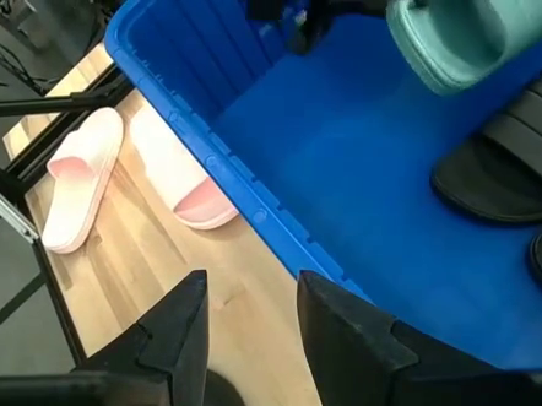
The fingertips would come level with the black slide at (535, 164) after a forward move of 9.0 inches.
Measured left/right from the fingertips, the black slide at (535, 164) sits 9.7 inches to the right.
